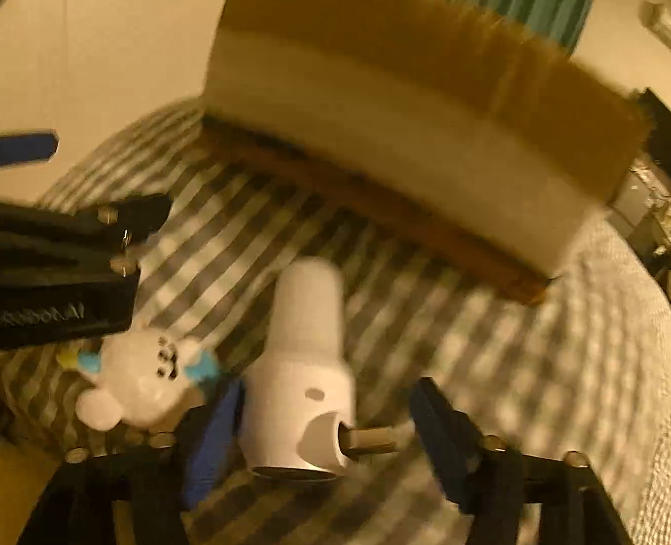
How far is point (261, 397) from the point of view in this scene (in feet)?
0.314

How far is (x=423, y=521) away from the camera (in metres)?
0.087

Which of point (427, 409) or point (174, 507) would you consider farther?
point (427, 409)

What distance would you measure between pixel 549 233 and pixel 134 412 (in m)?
0.180

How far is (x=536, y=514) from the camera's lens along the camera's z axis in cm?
8.3

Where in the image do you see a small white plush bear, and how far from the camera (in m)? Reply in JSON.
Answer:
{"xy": [141, 379], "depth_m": 0.093}

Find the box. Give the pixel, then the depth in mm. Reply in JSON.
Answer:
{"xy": [404, 125], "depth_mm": 115}

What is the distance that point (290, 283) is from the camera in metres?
0.132

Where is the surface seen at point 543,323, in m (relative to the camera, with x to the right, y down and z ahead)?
(0.110, 0.024, 0.136)

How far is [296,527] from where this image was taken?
84 millimetres

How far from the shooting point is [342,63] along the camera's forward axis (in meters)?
0.109

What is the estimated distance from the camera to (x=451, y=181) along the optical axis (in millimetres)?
121

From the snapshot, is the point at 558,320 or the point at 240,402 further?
the point at 558,320

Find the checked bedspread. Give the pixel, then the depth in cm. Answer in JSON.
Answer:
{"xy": [506, 364], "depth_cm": 12.4}

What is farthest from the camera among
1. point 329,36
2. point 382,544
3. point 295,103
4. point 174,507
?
point 295,103

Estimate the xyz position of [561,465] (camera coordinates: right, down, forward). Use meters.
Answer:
(0.064, 0.052, 0.058)

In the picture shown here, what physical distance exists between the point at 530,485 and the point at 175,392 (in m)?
0.120

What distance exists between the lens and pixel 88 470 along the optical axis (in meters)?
0.049

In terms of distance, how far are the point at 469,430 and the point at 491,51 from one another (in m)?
0.125

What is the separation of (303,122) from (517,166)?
0.314ft
